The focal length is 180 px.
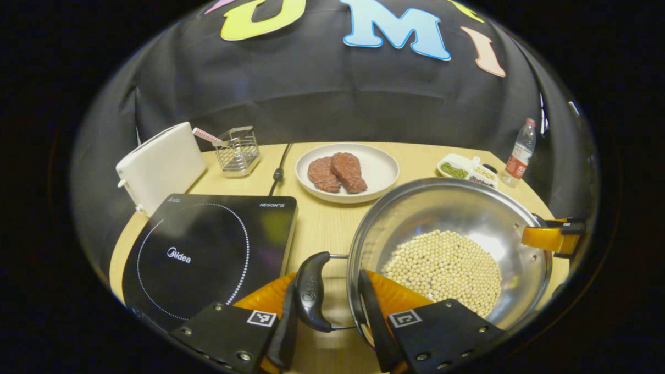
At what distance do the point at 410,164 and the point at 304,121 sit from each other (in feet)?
1.172

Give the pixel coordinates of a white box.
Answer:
[160,165]

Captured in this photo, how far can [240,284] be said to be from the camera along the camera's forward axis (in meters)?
0.130

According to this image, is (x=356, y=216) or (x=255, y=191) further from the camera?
(x=255, y=191)

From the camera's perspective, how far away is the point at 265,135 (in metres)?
0.548

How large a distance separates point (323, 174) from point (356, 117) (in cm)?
29.3

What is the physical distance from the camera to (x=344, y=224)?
273mm

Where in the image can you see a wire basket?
(236, 150)

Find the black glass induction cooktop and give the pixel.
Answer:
(208,250)

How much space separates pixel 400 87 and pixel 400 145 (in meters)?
0.217

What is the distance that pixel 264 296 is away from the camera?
0.089 meters

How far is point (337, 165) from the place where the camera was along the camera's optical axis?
350 millimetres

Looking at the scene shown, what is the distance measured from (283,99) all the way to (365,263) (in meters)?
0.533

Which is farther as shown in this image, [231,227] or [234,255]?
[231,227]

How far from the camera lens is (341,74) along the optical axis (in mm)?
418

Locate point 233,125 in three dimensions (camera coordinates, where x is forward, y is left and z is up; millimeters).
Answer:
(509, 344, 242)

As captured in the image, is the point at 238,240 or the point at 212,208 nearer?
the point at 238,240

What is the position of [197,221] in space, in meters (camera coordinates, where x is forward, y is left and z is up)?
(0.192, 0.192, -0.055)

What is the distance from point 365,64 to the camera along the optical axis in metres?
0.390

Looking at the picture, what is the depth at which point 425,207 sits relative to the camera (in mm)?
218
